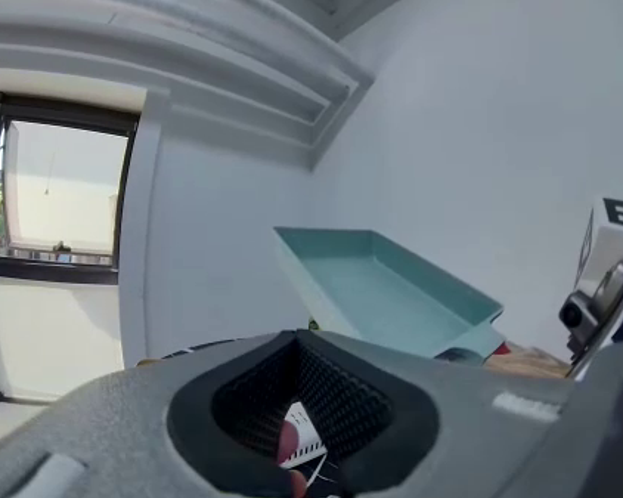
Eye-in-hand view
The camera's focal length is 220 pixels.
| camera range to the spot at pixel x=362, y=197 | 1.110 m |
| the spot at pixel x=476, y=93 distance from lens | 0.653 m |
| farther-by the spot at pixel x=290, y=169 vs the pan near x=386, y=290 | 1.059 m |
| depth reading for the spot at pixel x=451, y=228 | 0.790 m |
